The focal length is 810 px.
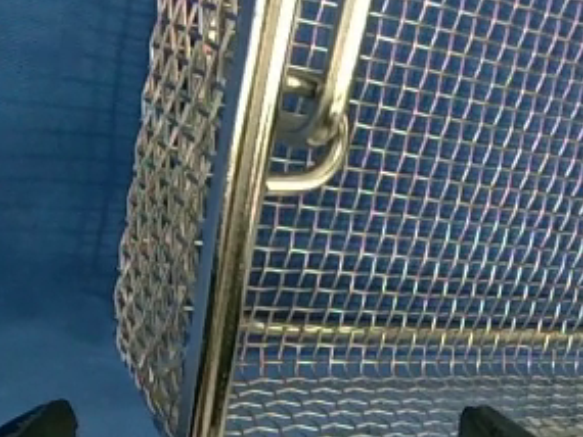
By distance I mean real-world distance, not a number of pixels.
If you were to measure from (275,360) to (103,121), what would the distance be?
74 mm

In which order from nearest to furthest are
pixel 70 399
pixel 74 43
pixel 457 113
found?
pixel 74 43
pixel 70 399
pixel 457 113

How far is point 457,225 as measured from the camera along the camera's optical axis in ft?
0.712

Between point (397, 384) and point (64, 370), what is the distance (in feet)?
0.292

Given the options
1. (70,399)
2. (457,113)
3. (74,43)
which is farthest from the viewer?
(457,113)

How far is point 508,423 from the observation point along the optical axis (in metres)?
0.127

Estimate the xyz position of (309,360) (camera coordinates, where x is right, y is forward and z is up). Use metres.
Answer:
(0.005, 0.207, -0.037)

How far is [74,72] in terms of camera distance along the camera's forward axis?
0.163m

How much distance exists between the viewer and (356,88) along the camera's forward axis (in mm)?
191

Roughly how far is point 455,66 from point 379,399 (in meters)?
0.085

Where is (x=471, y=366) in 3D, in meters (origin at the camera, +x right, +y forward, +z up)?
(0.052, 0.230, -0.043)

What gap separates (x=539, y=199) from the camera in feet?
0.739

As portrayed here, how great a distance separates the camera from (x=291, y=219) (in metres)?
0.194

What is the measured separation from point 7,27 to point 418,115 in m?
0.096

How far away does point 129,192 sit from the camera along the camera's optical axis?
0.573ft

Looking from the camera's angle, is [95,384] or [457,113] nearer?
[95,384]

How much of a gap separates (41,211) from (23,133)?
0.016 m

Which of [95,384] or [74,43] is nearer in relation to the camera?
[74,43]

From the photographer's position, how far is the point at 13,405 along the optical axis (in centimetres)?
17.7

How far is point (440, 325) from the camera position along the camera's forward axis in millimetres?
225

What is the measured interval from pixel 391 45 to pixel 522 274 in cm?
8.3

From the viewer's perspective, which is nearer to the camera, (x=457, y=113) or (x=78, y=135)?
(x=78, y=135)

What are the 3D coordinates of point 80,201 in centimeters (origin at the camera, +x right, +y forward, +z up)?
(-4.4, 17.1, 0.3)
